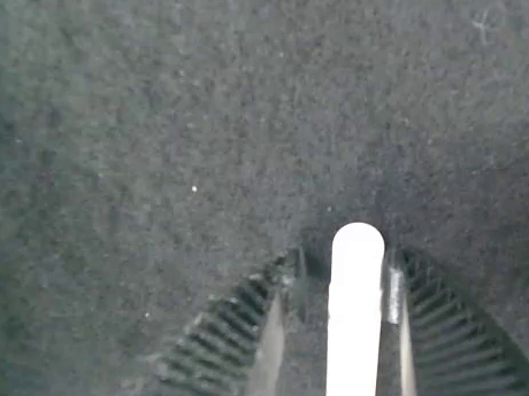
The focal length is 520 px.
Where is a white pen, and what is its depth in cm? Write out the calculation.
Position in the image: (355, 318)
Opposite edges: (327, 351), (378, 351)
Span in the image = 378 − 327 = 51 px
Actual span ≈ 1.2 cm
Distance = focal length × actual span / span in the image = 520 × 1.2 / 51 = 12.2 cm
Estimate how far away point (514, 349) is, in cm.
9.3
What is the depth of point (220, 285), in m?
0.128
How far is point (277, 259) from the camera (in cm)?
12.1
